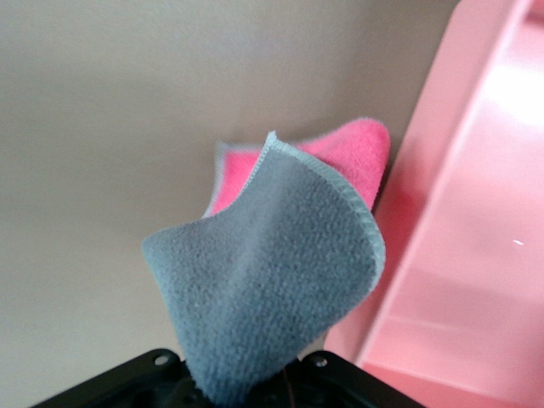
the grey cloth aperture needed (centimetres) ... 7.6
